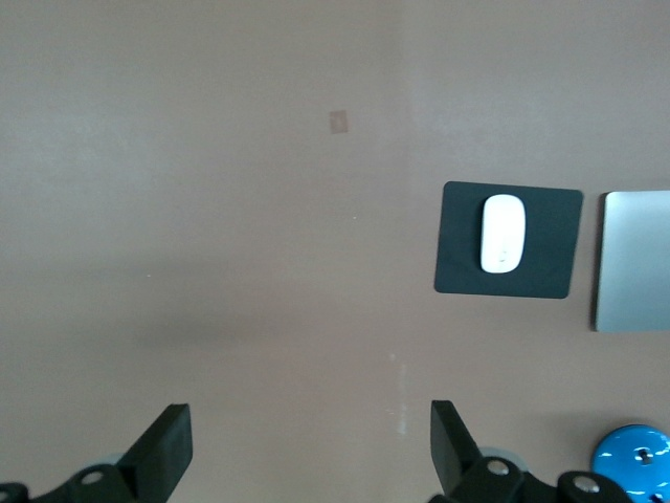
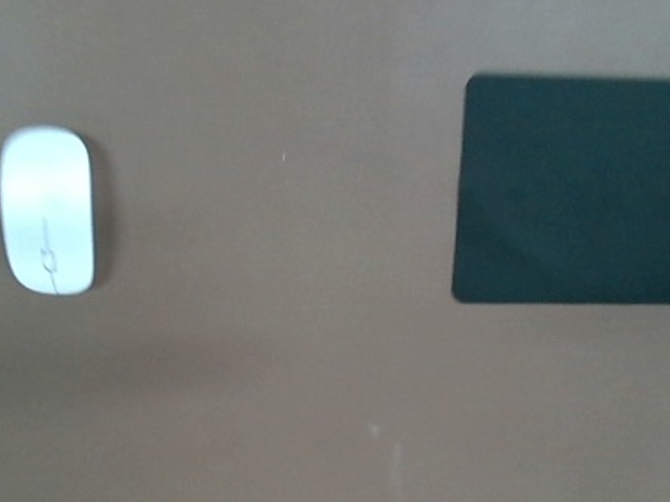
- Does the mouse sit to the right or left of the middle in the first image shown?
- right
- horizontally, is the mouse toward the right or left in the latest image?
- left
